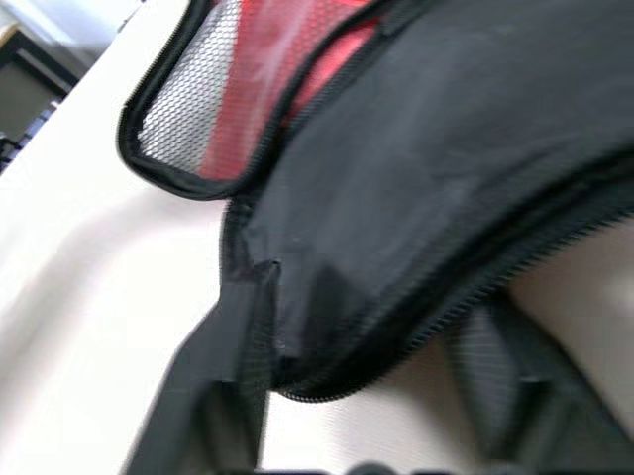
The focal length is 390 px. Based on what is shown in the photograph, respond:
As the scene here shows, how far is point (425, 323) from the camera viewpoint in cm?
7.3

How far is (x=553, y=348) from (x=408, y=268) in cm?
2.6

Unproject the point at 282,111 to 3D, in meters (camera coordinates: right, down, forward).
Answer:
(-0.012, -0.051, 0.157)

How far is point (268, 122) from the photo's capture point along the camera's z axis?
157 millimetres

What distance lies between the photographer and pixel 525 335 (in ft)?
0.21

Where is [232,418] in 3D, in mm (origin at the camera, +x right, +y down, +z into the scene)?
(-13, 30, 64)

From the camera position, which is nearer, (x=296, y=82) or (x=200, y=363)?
(x=200, y=363)

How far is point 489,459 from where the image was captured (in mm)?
68

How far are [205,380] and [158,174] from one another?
162 millimetres

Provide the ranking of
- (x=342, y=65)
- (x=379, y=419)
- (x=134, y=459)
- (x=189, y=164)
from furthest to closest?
(x=189, y=164) > (x=342, y=65) > (x=379, y=419) > (x=134, y=459)

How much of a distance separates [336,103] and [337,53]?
3.7cm

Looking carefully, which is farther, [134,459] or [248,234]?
[248,234]

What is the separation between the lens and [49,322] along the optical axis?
24.3cm

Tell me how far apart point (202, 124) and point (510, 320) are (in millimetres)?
182

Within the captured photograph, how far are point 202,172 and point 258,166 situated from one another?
2.19 inches

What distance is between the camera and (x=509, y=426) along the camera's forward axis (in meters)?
0.06

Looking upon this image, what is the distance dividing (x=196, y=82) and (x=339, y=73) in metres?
0.10

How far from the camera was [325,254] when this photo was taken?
102 millimetres

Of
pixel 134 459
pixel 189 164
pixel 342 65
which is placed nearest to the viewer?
pixel 134 459

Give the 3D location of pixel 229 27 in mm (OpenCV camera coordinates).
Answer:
(-44, -112, 206)

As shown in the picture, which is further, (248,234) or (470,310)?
(248,234)

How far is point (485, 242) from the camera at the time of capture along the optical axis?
0.06 meters

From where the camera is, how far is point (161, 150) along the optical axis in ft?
0.68
